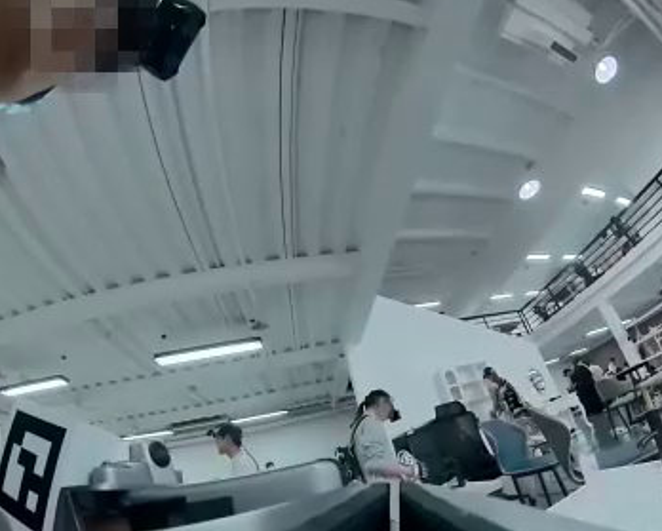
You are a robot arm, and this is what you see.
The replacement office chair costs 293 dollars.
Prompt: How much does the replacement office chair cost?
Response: The replacement office chair costs 293 dollars.

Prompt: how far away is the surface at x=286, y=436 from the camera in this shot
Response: It's 4.59 m away.

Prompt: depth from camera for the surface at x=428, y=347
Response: Depth: 4.16 m.

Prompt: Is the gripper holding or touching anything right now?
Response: No, the gripper doesn't appear to be holding anything.

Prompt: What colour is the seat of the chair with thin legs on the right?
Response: Dull blue

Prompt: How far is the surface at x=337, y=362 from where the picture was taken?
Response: Depth: 4.46 m.

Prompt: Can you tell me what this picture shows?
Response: It is a tilted, upward view of a large indoor workspace with a pale ribbed ceiling, bright lights, several people, some chairs and a railed upper level on the right.

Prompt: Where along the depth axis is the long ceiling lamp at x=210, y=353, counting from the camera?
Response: 2.85 m, roughly.

